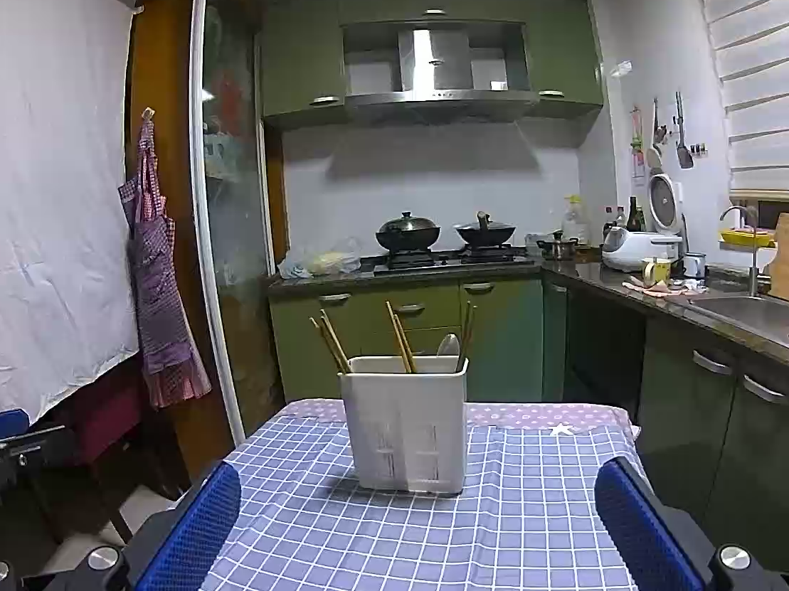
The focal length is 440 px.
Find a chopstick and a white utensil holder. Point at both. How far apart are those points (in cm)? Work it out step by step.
Chopstick: at (406, 352), depth ≈ 53.6 cm
White utensil holder: at (406, 419), depth ≈ 49.8 cm
Gap in the image plane ≈ 7.7 cm
Depth gap = 53.6 - 49.8 = 3.8 cm
Total distance = √(gap in the image plane² + depth gap²) = √(7.7² + 3.8²) = 8.6 cm
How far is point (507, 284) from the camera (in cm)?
200.7
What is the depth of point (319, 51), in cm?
180.1
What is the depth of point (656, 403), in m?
1.099
